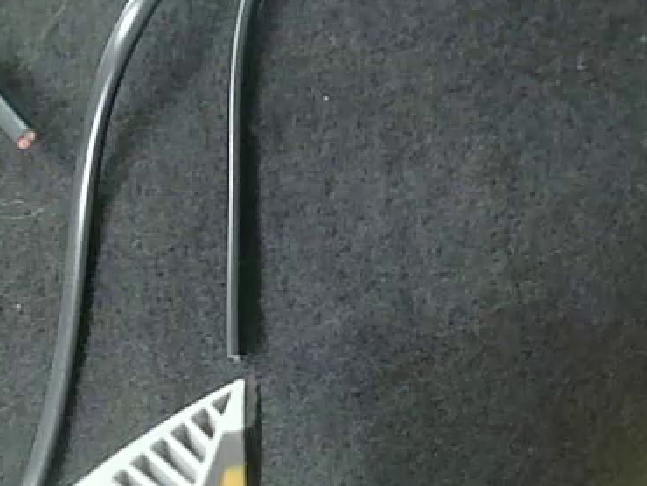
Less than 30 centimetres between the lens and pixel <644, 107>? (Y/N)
Y
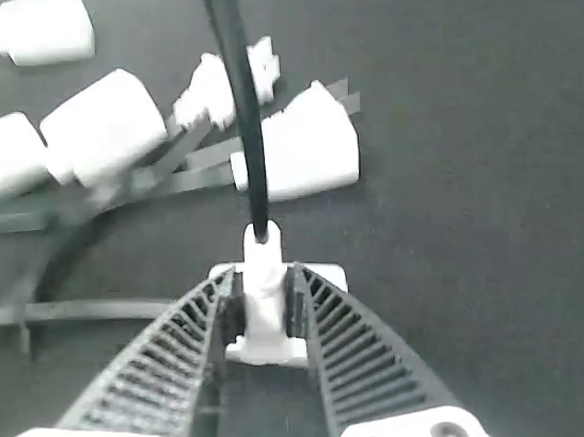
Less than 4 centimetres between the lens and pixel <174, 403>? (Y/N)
N
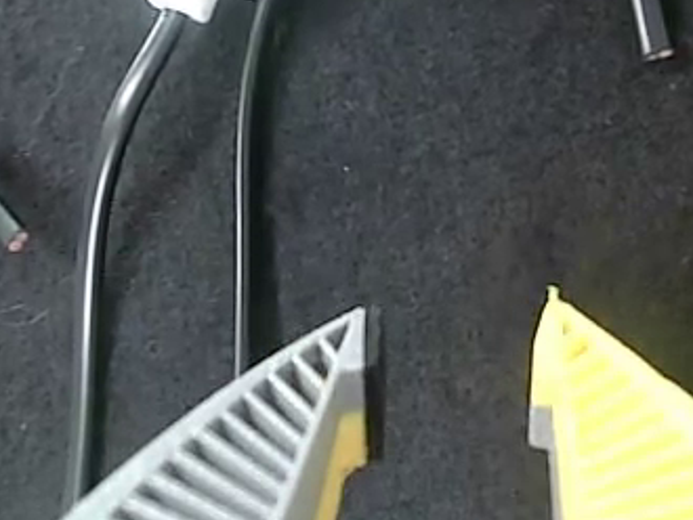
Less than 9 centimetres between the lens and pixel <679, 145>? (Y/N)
N
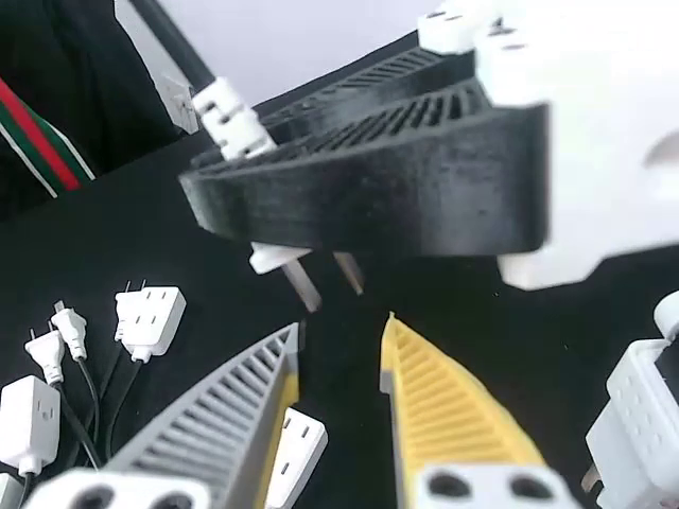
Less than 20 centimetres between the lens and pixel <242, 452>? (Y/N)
Y
